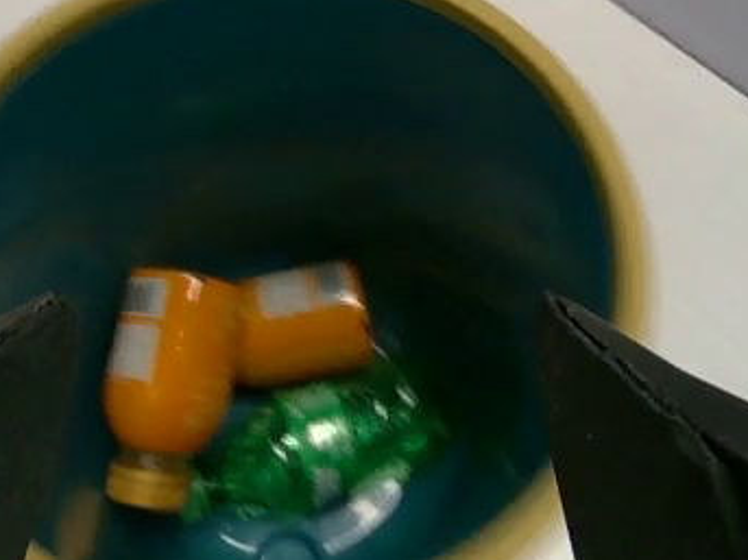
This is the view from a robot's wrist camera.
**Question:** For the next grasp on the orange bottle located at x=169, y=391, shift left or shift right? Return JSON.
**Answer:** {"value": "left"}

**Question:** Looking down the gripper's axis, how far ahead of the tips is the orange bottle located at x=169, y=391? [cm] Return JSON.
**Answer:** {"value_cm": 11.7}

